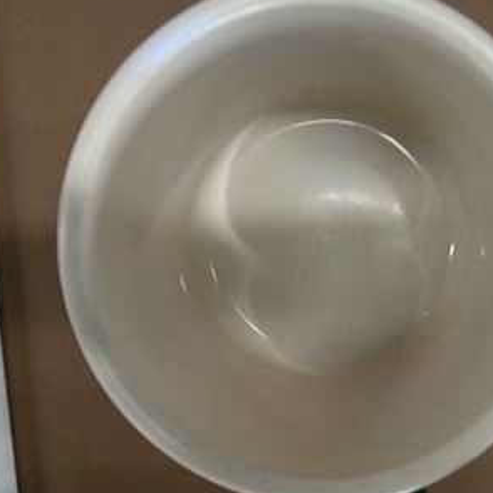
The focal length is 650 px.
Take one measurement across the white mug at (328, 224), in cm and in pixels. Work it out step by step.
Real size ≈ 11.7 cm
Opposite edges: (192, 471), (449, 9)
Apparent size = √((449 − 192)² + (471 − 9)²) = 529 px
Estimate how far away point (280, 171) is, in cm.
19.1
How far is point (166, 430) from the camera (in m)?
0.149
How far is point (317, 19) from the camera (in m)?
0.141
